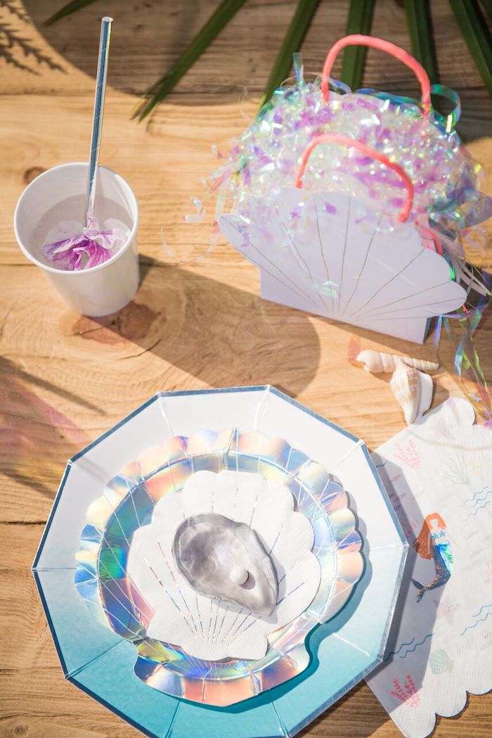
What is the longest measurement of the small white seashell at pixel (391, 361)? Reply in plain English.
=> The actual length of the small white seashell at pixel (391, 361) is close to 6.0 centimeters.
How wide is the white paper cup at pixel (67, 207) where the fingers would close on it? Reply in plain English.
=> The true width of the white paper cup at pixel (67, 207) is 8.4 centimeters.
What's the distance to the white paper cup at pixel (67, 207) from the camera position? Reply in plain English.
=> Relative to the camera, the white paper cup at pixel (67, 207) sits at a depth of 77.0 centimeters.
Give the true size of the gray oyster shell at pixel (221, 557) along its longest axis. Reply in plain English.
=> The length of the gray oyster shell at pixel (221, 557) is about 8.2 centimeters.
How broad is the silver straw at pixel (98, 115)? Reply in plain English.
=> In reality, the silver straw at pixel (98, 115) is 0.5 centimeters wide.
